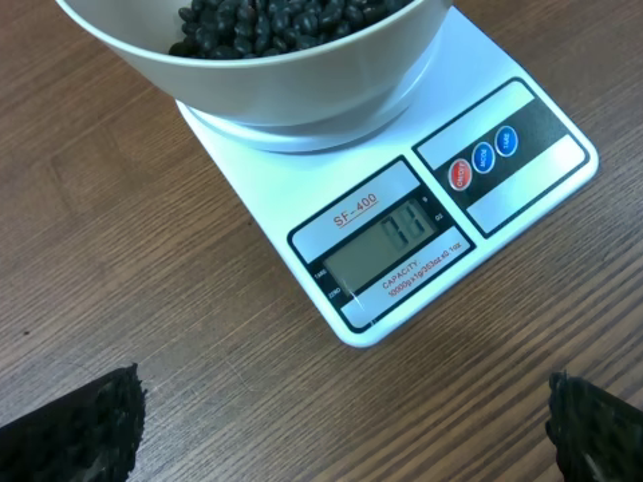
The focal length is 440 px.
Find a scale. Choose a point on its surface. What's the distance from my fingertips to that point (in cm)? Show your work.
Where the fingertips would meet: pixel (353, 396), depth ≈ 9.5 cm
Scale: pixel (389, 192), depth ≈ 20.2 cm
Forward = object depth - fingertip depth = 20.2 - 9.5 = 10.7 cm
Right of the fingertips ≈ 1.6 cm
Down from the fingertips ≈ -5.7 cm
Straight-line distance = sqrt(forward^2 + right^2 + down^2) = sqrt(10.7^2 + 1.6^2 + (-5.7)^2) = 12.2 cm
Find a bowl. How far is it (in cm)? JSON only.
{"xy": [291, 89], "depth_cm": 14.5}
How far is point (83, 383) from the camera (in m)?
0.205
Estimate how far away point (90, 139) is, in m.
0.249
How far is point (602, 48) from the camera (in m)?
0.245
